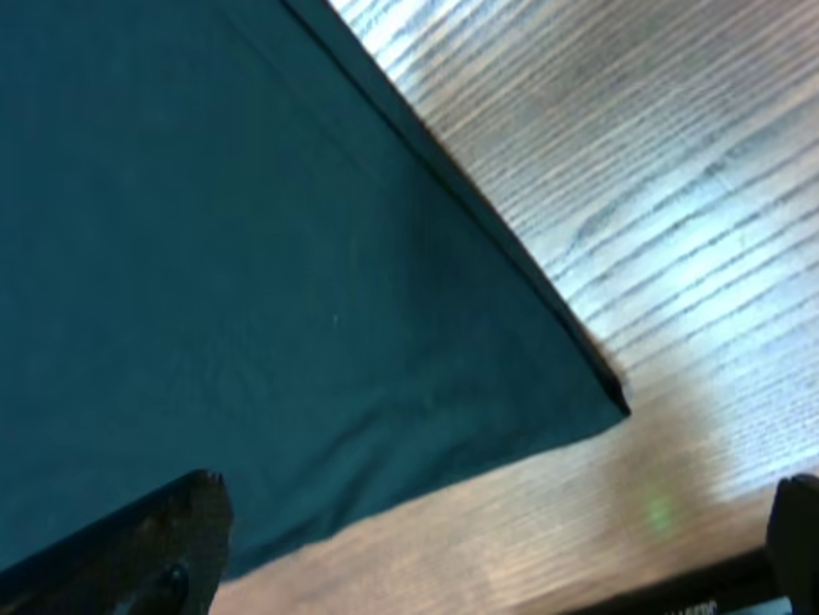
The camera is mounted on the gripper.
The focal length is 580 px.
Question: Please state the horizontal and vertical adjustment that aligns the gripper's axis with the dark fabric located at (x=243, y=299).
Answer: Aligning the claw with the dark fabric located at (x=243, y=299) in the gripper's frame takes 9.8 cm left and 2.4 cm down.

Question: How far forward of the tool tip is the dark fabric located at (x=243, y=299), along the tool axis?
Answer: The forward distance from the fingertips along the gripper's pointing direction to the dark fabric located at (x=243, y=299) is 12.6 cm.

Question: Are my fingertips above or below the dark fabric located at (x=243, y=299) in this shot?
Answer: In the shot, the fingertips are below the dark fabric located at (x=243, y=299).

